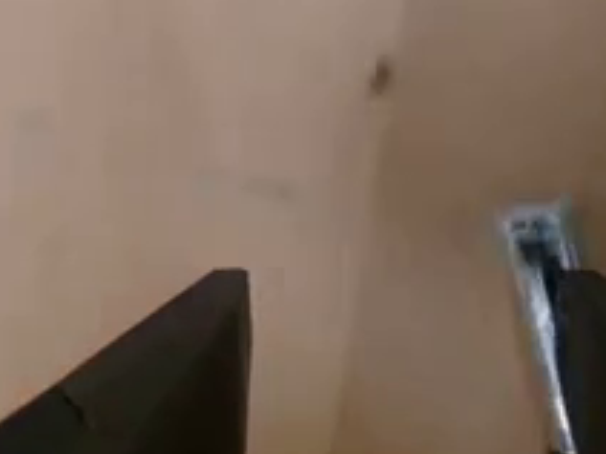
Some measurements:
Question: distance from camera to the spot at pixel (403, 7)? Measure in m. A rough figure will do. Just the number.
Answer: 0.12

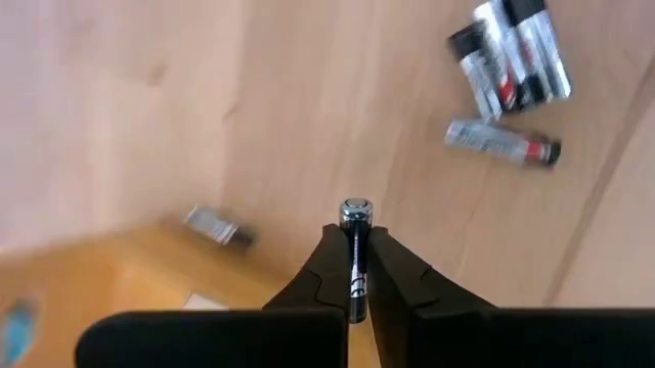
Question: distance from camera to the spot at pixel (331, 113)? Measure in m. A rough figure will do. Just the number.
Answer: 0.18

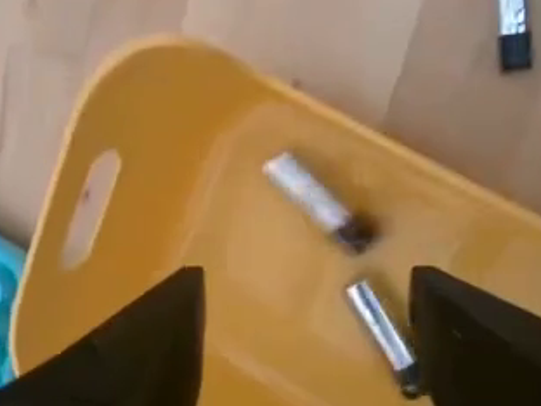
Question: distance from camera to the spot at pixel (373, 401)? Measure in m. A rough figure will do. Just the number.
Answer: 0.23

